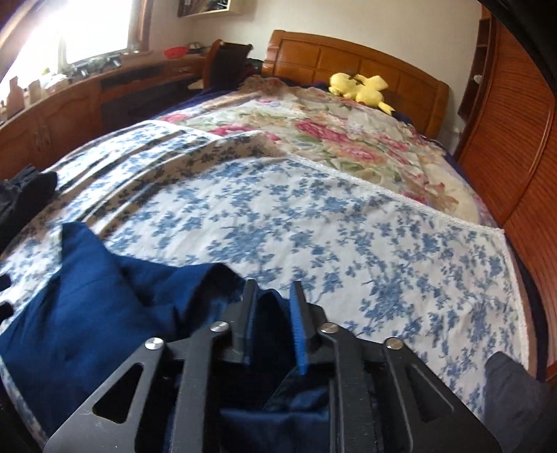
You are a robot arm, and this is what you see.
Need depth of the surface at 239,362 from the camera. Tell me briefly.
6.1 cm from the camera.

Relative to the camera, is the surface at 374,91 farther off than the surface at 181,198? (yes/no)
yes

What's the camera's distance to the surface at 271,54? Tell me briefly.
Roughly 128.8 cm.

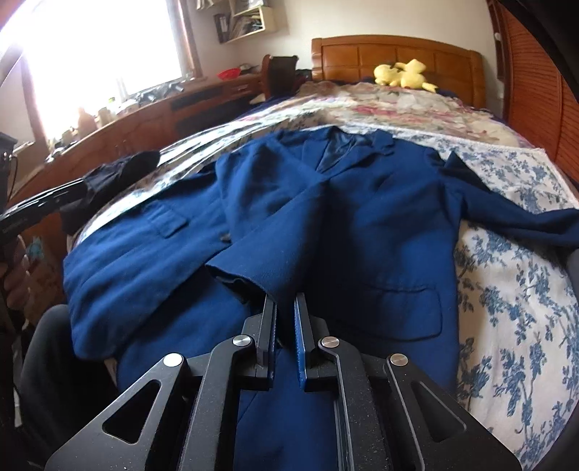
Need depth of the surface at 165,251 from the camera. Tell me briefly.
24.4 cm from the camera.

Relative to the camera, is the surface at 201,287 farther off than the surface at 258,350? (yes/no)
yes

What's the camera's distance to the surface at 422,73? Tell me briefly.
Roughly 104.7 cm.

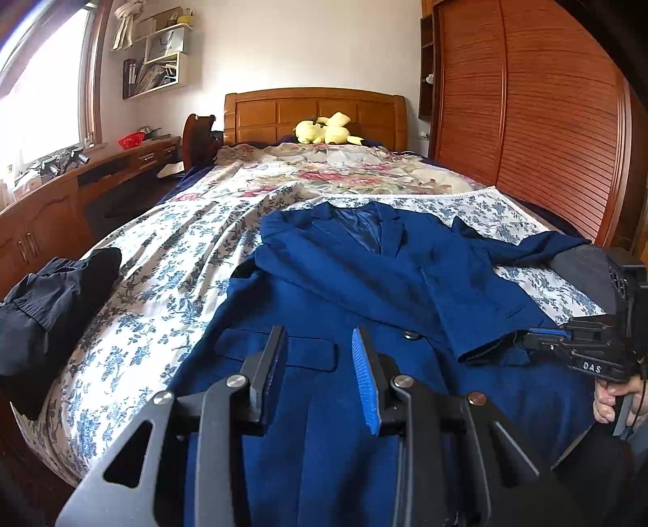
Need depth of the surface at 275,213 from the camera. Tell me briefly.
57.3 cm from the camera.

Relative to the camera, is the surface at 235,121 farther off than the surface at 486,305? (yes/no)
yes

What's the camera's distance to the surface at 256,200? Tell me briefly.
Roughly 73.3 cm.

